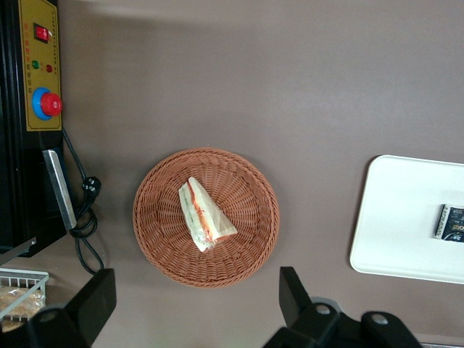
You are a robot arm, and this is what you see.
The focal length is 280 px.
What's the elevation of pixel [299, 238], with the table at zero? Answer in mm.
0 mm
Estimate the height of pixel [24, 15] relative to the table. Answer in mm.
106 mm
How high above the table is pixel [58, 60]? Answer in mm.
19 mm
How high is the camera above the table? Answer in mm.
585 mm
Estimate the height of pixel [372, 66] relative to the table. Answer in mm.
0 mm
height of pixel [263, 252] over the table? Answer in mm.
54 mm
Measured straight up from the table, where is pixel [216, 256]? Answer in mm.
16 mm
